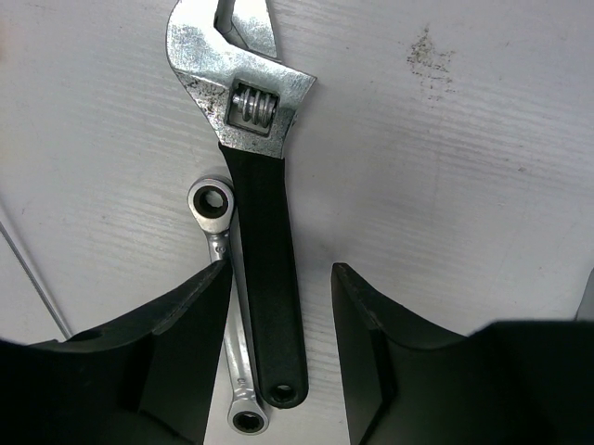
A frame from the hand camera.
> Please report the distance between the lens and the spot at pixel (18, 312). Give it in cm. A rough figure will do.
about 17 centimetres
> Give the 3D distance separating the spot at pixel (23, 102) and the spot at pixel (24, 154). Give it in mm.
about 20 millimetres
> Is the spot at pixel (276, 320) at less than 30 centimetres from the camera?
yep
